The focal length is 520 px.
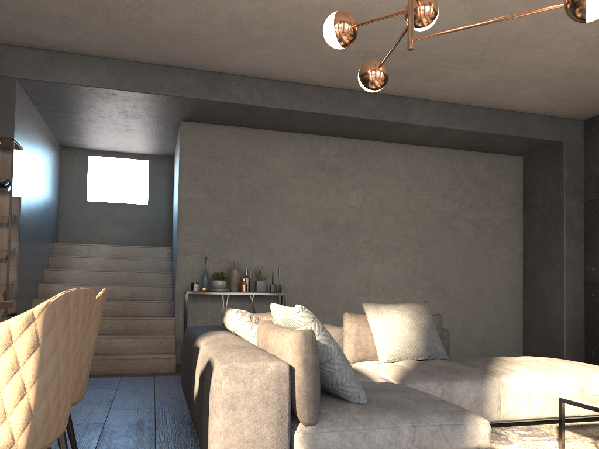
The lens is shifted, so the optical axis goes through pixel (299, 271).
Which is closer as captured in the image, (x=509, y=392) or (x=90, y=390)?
(x=509, y=392)

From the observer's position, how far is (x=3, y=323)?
4.06 feet

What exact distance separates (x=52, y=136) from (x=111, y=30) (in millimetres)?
2538

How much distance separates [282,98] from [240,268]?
1940mm

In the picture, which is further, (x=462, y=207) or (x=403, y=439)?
(x=462, y=207)

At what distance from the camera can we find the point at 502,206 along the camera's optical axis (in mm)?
7000

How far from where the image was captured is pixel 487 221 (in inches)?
273

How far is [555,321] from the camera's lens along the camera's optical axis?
646 centimetres

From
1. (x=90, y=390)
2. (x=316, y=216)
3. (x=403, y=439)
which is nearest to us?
(x=403, y=439)

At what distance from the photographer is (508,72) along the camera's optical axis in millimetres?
5147

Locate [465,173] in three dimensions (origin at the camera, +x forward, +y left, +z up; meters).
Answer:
(6.86, -2.21, 1.31)

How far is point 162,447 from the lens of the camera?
2.73 m

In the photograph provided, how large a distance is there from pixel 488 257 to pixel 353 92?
292cm

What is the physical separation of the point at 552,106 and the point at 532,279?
2.21 meters

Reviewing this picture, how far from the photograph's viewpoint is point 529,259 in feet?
22.8

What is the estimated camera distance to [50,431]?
4.60ft

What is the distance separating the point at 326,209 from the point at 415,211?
47.2 inches

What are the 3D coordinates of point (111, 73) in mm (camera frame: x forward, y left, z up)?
(4973, 1810, 1906)

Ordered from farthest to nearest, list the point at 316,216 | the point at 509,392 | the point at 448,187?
the point at 448,187 → the point at 316,216 → the point at 509,392

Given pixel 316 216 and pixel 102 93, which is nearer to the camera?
pixel 102 93

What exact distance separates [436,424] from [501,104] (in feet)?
16.6

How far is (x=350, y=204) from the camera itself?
21.0ft

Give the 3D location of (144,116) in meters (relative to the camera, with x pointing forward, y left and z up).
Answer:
(5.73, 1.72, 1.73)
